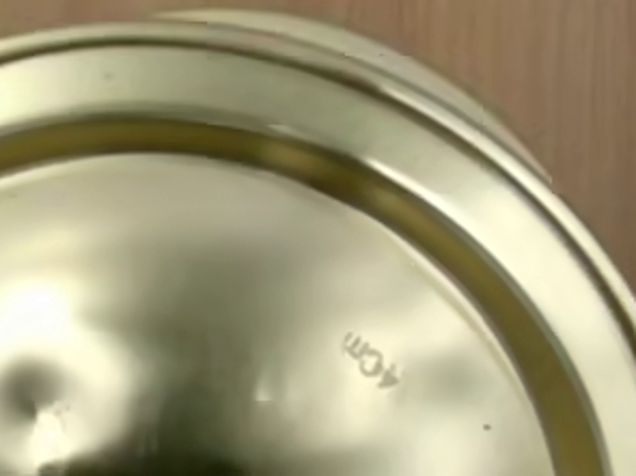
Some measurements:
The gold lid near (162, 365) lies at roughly 5.3 in from the camera.
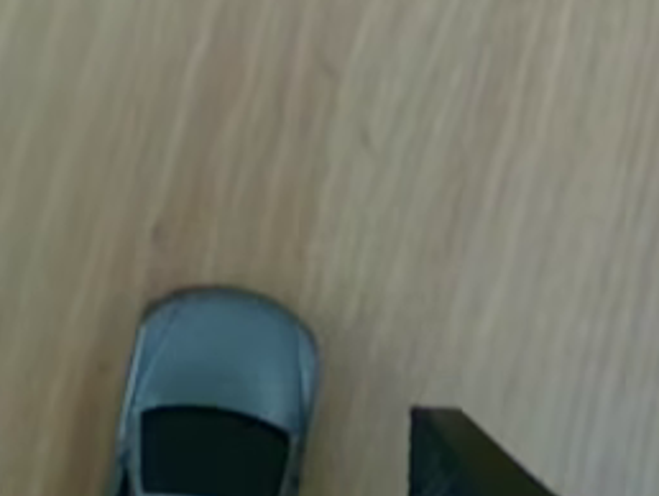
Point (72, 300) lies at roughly 5.9 in from the camera.
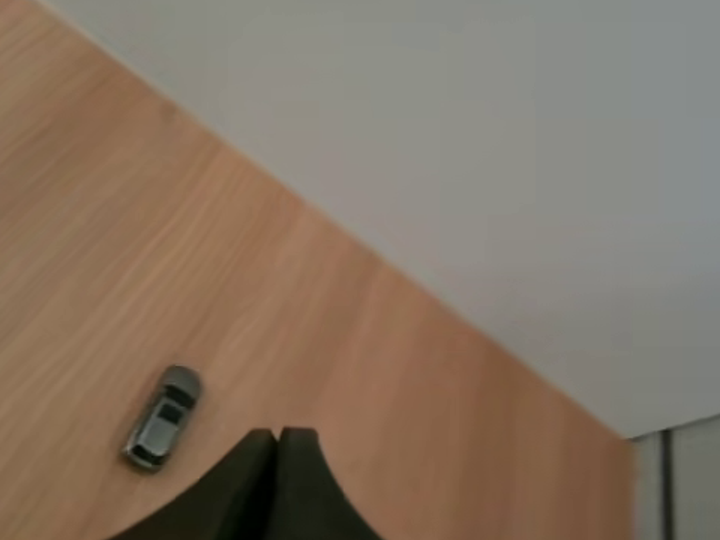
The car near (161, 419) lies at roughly 13.0 in from the camera.
